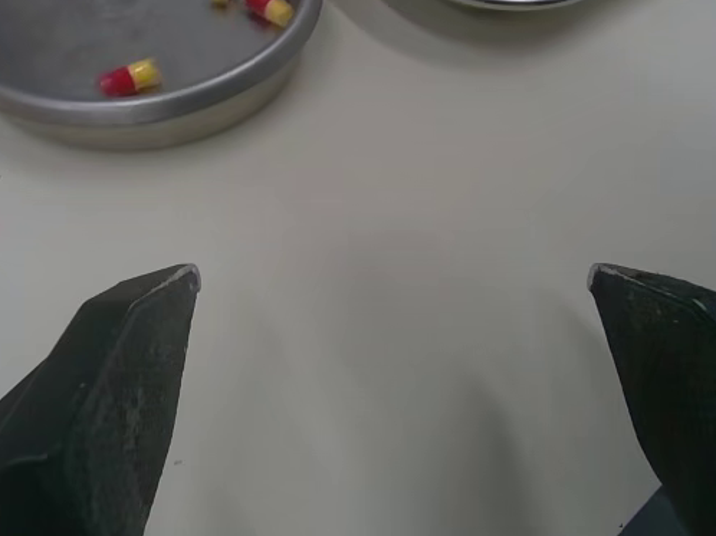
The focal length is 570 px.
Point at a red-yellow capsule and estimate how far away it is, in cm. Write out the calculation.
Location: (127, 81)
Edges: (102, 90), (158, 70)
Apparent size = sqrt((158 - 102)^2 + (90 - 70)^2) = 59 px
Real size: about 1.7 cm
Distance from the camera = focal length * real size / apparent size = 570 * 1.7 / 59 = 16.4 cm
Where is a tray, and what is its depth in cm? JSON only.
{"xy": [38, 12], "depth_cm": 18.2}
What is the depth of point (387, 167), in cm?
16.4
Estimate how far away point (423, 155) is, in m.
0.167
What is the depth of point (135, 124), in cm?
14.2
